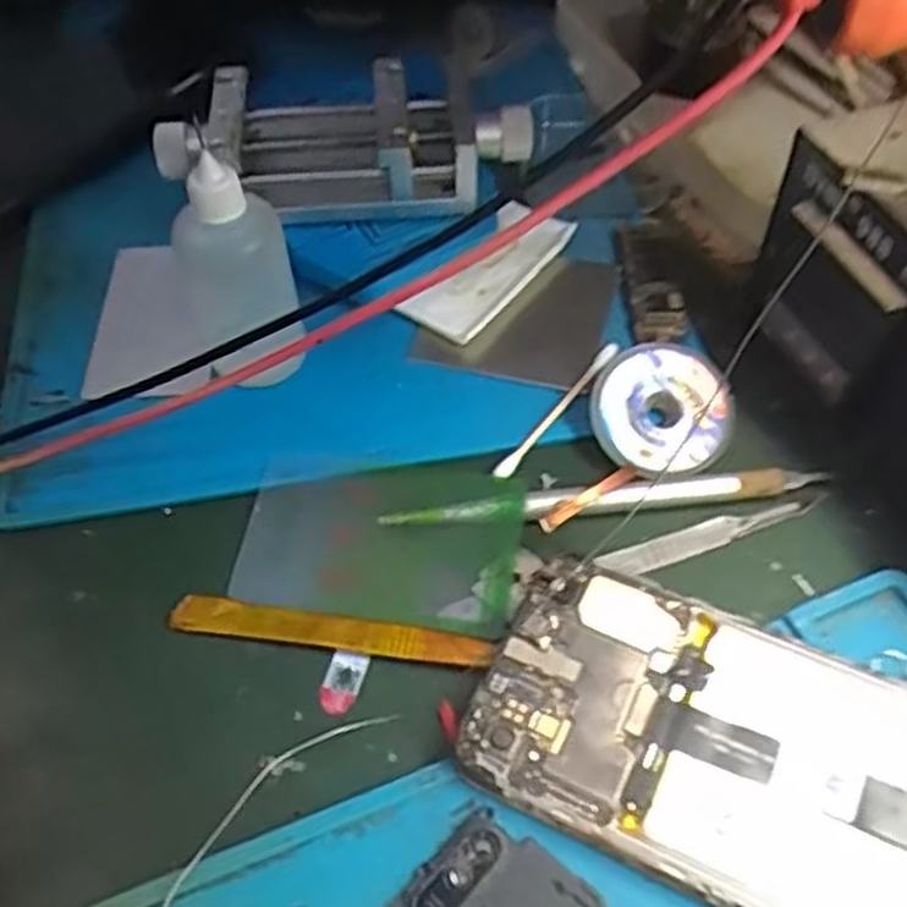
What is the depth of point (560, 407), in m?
0.308
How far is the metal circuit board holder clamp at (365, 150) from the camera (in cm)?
34.8
